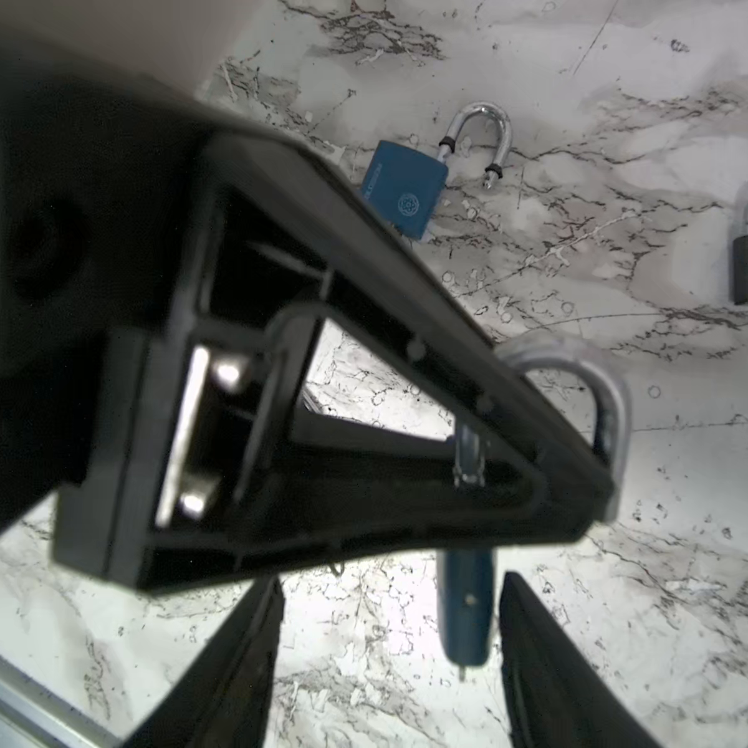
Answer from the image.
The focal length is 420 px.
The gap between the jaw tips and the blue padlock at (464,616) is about 1.7cm.
